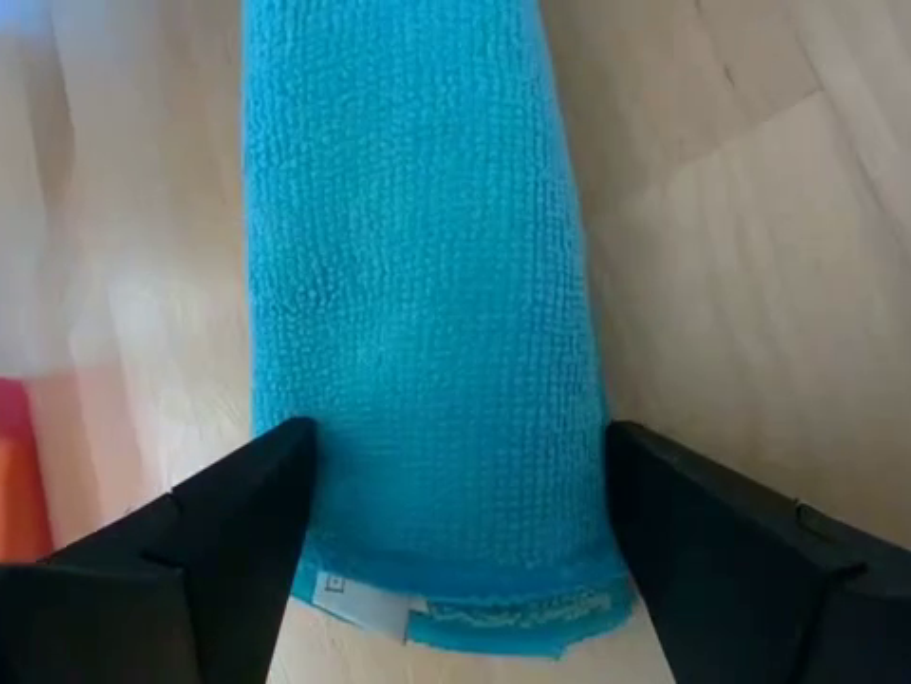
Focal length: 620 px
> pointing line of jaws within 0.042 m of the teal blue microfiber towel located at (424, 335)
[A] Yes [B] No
[A]
